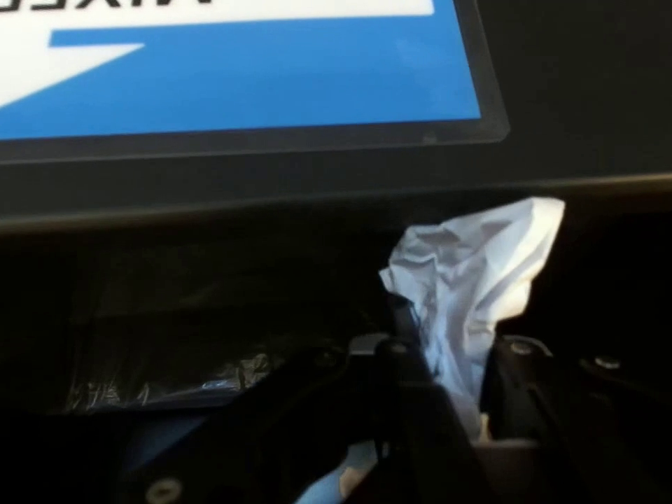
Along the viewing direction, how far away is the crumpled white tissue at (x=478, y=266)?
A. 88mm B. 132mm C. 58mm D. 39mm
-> B
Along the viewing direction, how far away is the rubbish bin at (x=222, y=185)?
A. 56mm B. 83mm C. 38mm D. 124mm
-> D
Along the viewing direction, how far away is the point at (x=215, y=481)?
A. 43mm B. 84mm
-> B
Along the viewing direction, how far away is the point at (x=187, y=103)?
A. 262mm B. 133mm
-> B
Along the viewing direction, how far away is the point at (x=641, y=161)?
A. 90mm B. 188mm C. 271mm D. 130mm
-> D
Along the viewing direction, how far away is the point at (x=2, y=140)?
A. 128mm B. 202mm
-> A
